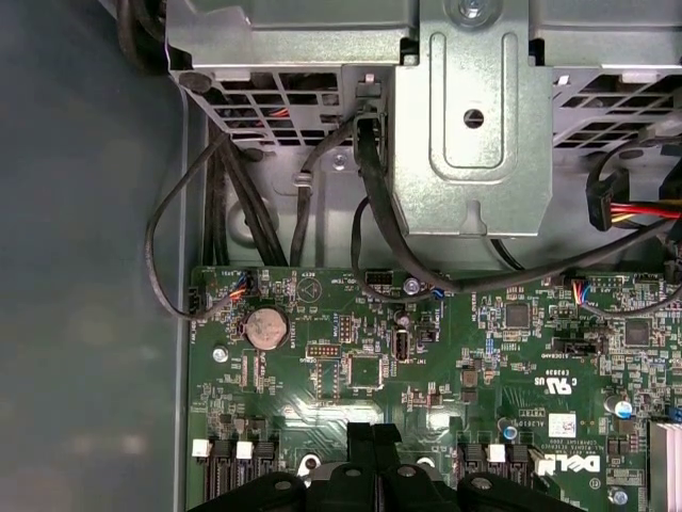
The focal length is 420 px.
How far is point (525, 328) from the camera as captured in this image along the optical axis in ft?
0.67

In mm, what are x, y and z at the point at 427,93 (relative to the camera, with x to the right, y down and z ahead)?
(27, -52, 128)

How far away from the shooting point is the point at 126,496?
6.31 inches

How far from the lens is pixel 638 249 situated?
0.22m

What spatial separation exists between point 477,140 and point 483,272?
95 mm

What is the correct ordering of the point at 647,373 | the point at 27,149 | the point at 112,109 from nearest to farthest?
1. the point at 27,149
2. the point at 112,109
3. the point at 647,373

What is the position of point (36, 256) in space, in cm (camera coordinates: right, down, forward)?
(-8.3, -0.1, 11.3)

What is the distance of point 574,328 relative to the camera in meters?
0.20

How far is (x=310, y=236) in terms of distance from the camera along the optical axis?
0.744 ft

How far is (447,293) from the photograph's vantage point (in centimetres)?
20.8

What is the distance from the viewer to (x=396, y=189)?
12.8 centimetres

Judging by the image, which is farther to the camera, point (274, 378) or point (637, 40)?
point (274, 378)

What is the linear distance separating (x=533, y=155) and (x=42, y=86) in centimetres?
14.1

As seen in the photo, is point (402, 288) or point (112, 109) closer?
point (112, 109)

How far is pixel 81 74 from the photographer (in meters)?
0.13

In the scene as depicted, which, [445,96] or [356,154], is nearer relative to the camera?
[445,96]

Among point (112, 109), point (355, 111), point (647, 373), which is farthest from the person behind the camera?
point (647, 373)

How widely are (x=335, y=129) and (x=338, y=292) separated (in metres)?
0.08

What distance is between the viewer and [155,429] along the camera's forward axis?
0.601 feet

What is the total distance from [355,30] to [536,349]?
165 millimetres

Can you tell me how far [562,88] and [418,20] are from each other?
55 mm

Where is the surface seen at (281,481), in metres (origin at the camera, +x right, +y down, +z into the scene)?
(-0.014, 0.051, 0.097)

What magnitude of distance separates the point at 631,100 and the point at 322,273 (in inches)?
5.74
